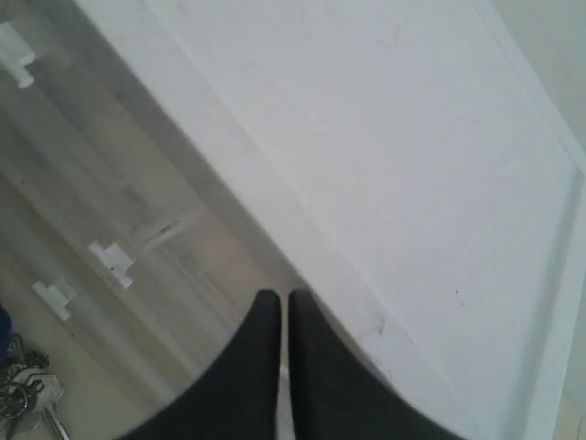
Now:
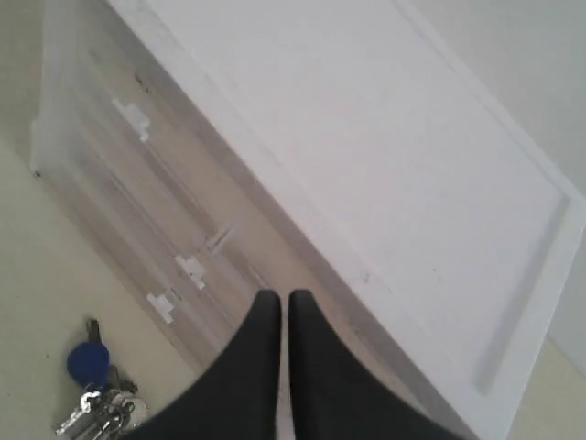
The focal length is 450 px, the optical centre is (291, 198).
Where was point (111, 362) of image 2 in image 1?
[14, 330]
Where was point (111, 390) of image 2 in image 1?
[13, 366]
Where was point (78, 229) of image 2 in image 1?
out of view
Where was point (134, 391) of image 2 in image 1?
[44, 367]
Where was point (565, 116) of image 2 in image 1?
[572, 74]
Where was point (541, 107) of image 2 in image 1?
[548, 60]
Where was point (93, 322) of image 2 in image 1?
out of view
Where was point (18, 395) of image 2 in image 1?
out of view
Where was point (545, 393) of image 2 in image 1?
hidden
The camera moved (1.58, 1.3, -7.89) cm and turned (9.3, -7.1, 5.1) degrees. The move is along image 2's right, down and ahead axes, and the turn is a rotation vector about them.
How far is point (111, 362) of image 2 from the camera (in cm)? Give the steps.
Same point in image 1: (14, 330)
Lens distortion: small
Corrected for the turn = (14, 330) rotated by (-9.3, 7.1, -5.1) degrees = (86, 425)
Parallax in y = 425 - 362 = 63 px
Pixels from centre = 425 - 198 = 227 px
Depth = (focal length * move down - pixels from centre * move ahead) / parallax = (450 * 1.3 - 227 * (-7.89)) / 63 = (585 - (-1791.03)) / 63 = 2376.03 / 63 = 37.7 cm
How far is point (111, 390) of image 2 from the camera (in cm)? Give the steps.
Same point in image 1: (13, 366)
Lens distortion: small
Corrected for the turn = (13, 366) rotated by (-9.3, 7.1, -5.1) degrees = (86, 463)
Parallax in y = 463 - 390 = 73 px
Pixels from centre = 463 - 198 = 265 px
Depth = (focal length * move down - pixels from centre * move ahead) / parallax = (450 * 1.3 - 265 * (-7.89)) / 73 = (585 - (-2090.85)) / 73 = 2675.85 / 73 = 36.7 cm
